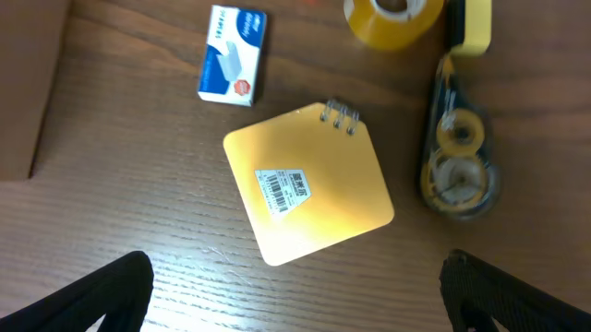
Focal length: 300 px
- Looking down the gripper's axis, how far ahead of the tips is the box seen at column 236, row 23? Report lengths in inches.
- The box seen at column 236, row 23 lies ahead of the gripper tips, along the gripper axis, by 4.5in.
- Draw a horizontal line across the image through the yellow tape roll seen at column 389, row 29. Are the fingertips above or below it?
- The fingertips appear below the yellow tape roll seen at column 389, row 29 in the image.
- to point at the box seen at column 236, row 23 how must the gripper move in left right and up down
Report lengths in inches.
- To point right at the box seen at column 236, row 23, I need to shift 1.3in left and 2.9in up.
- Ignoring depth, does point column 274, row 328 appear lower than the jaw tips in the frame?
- Yes.
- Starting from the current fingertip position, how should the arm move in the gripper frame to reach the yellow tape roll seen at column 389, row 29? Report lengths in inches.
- Measured from the fingertips in the gripper frame, the yellow tape roll seen at column 389, row 29 lies 2.2in right, 2.8in up and 4.7in forward.
